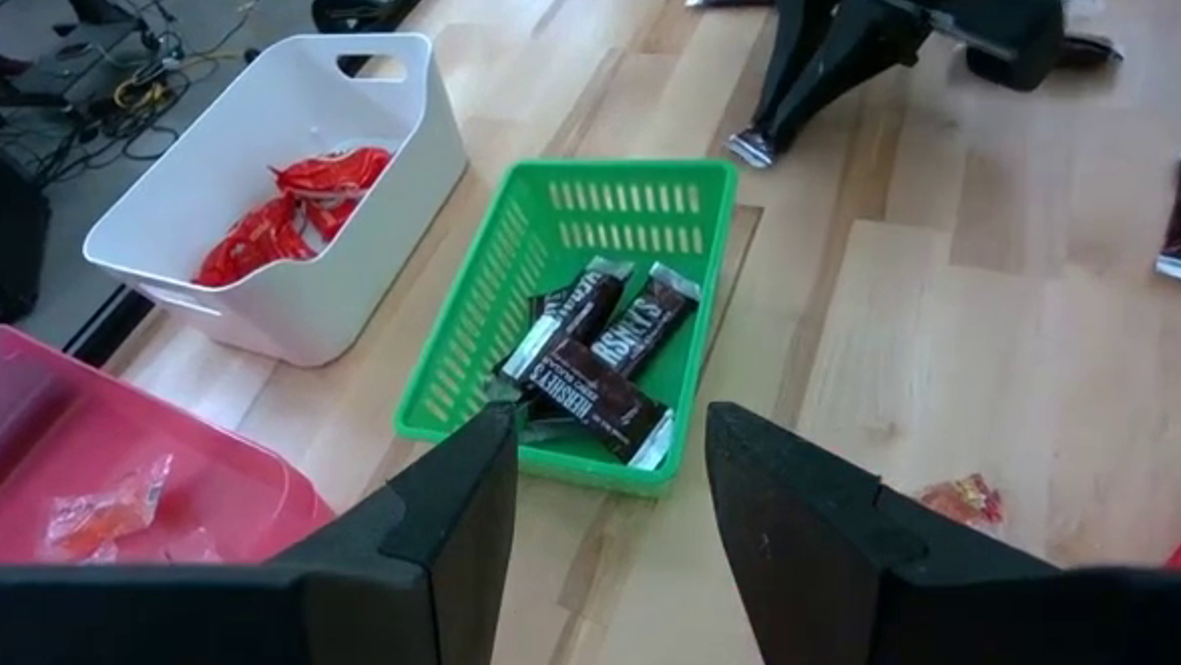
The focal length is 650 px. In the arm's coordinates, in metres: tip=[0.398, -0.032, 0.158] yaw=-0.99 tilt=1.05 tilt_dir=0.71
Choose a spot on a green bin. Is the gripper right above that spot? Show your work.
Green bin: pixel (639, 211)
Going straight down, the gripper lands at: (684, 648)
Gap right in the picture ≈ 0.003 m
Gap up in the picture ≈ 0.186 m
Picture right, in the arm's axes = (cos(yaw), sin(yaw)) = (cos(-0.99), sin(-0.99)) = (0.549, -0.836)
Picture up, in the arm's axes = (-sin(yaw), cos(yaw)) = (0.836, 0.549)
Move = gap right · picture right + gap up · picture up = 0.003 · (0.549, -0.836) + 0.186 · (0.836, 0.549) = (0.157, 0.100) m
New position = tip + move = (0.398, -0.032) + (0.157, 0.100) = (0.555, 0.068) m
Distance to move = √(0.157² + 0.100²) = 0.186 m
Lined up (within 0.02 m)? 0.186 ≥ 0.02, so no
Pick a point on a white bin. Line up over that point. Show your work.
White bin: pixel (292, 111)
Going straight down, the gripper lands at: (684, 648)
Gap right in the picture ≈ -0.223 m
Gap up in the picture ≈ 0.335 m
Picture right, in the arm's axes = (cos(yaw), sin(yaw)) = (cos(-0.99), sin(-0.99)) = (0.549, -0.836)
Picture up, in the arm's axes = (-sin(yaw), cos(yaw)) = (0.836, 0.549)
Move = gap right · picture right + gap up · picture up = -0.223 · (0.549, -0.836) + 0.335 · (0.836, 0.549) = (0.158, 0.370) m
New position = tip + move = (0.398, -0.032) + (0.158, 0.370) = (0.556, 0.338) m
Distance to move = √(0.158² + 0.370²) = 0.402 m
Lined up before the move (within 0.02 m)? 0.402 ≥ 0.02, so no
